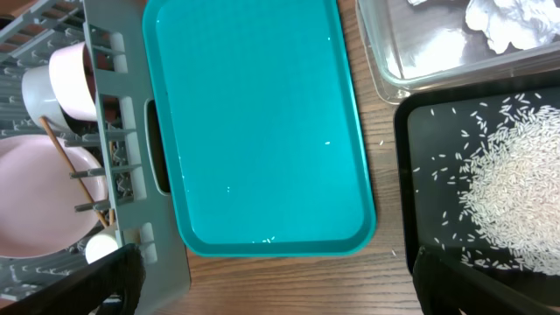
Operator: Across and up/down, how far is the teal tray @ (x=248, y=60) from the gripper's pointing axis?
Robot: left by 0.042 metres and up by 0.030 metres
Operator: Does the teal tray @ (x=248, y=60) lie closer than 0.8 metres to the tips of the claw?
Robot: yes
